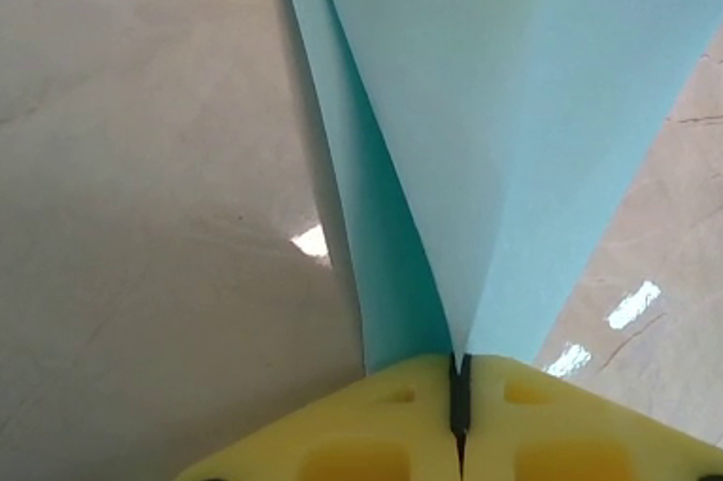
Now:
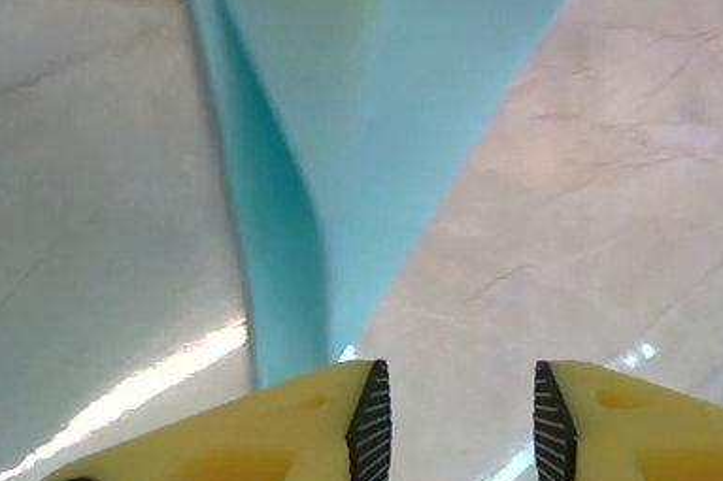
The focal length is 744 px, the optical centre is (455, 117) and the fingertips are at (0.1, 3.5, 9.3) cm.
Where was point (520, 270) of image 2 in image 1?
[656, 321]
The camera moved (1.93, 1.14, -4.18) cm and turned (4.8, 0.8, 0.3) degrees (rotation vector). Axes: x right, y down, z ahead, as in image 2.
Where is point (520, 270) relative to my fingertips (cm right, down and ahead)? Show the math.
Match in image 1: (656, 321)
Lens distortion: small
Without the rotation = (656, 321) rotated by (-4.8, -0.8, -0.3) degrees = (651, 388)
Disparity in x = 651 − 520 = 131 px
Pixels from centre = 651 − 455 = 196 px
Depth = (focal length × move right − pixels from centre × move ahead) / disparity = (744 × 1.93 − 196 × (-4.18)) / 131 = (1435.92 − (-819.28)) / 131 = 2255.2 / 131 = 17.2 cm
Right of the camera = (x − centre x) × depth / focal length = (520 − 455) × 17.2 / 744 = 1.5 cm
Down from the camera = (y − centre y) × depth / focal length = (270 − 117) × 17.2 / 744 = 3.5 cm
Offset = (right, down, depth) − fingertips = (1.5, 3.5, 17.2) − (0.1, 3.5, 9.3) = (1.4, 0.0, 7.9) cm
Would the fingertips close on that exact spot? no
